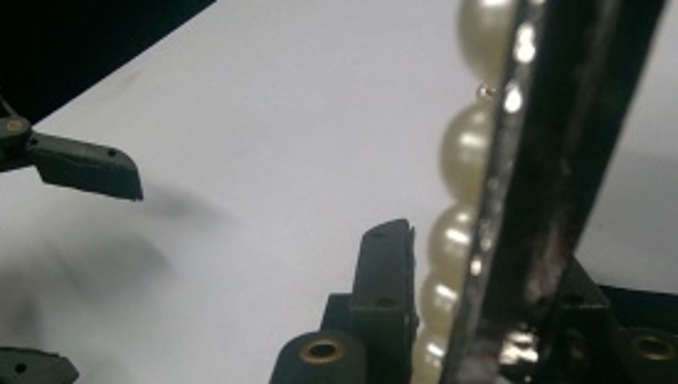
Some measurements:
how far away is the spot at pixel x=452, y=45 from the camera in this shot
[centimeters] 27.2 centimeters
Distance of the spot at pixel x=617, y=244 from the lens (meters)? 0.146 meters
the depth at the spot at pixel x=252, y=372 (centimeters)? 17.1 centimeters
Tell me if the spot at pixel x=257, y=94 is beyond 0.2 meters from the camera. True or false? True
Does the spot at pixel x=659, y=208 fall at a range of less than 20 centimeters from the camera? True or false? True
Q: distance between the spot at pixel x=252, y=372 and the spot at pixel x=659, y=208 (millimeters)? 135 millimeters
